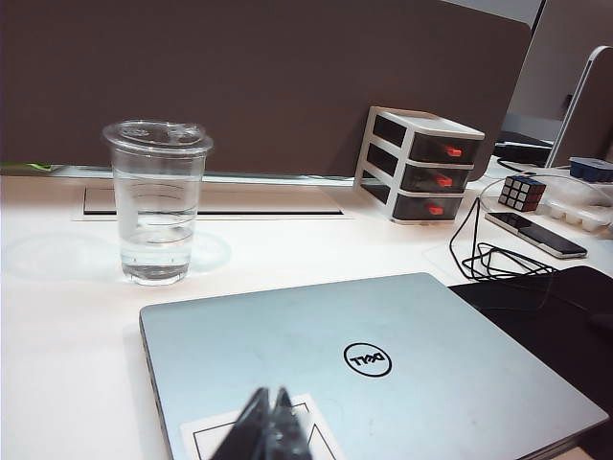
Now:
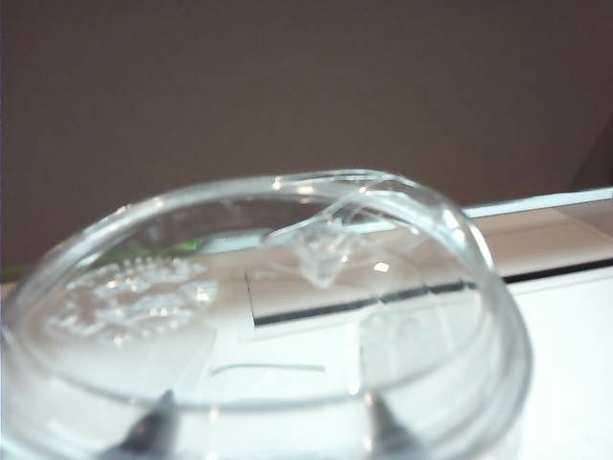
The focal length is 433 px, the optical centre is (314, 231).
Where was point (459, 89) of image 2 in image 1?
[250, 93]
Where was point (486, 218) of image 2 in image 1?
[269, 184]
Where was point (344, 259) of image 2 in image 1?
hidden
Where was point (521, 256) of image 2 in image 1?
[275, 204]
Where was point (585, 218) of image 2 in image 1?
[329, 193]
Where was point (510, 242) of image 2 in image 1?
[274, 197]
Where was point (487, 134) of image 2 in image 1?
[269, 126]
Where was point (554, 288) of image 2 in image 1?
[281, 219]
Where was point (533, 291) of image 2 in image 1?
[269, 219]
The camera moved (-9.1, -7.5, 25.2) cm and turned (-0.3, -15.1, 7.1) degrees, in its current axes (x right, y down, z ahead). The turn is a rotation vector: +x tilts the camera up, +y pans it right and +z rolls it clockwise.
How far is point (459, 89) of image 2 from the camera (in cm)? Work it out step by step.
Same point in image 1: (250, 93)
Lens distortion: small
Without the rotation = (250, 93) rotated by (0.3, 15.1, -7.1) degrees = (348, 94)
Shift in x = 348 - 459 = -111 px
Pixels from centre = 348 - 314 = 34 px
Depth = (focal length · move right - pixels from centre · move ahead) / shift = (433 · (-9.1) - 34 · 25.2) / (-111) = (-3940.3 - 856.8) / (-111) = -4797.1 / (-111) = 43.2 cm
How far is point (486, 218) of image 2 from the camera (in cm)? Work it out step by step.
Same point in image 1: (269, 184)
Lens distortion: small
Without the rotation = (269, 184) rotated by (0.3, 15.1, -7.1) degrees = (378, 180)
Shift in x = 378 - 486 = -108 px
Pixels from centre = 378 - 314 = 64 px
Depth = (focal length · move right - pixels from centre · move ahead) / shift = (433 · (-9.1) - 64 · 25.2) / (-108) = (-3940.3 - 1612.8) / (-108) = -5553.1 / (-108) = 51.4 cm
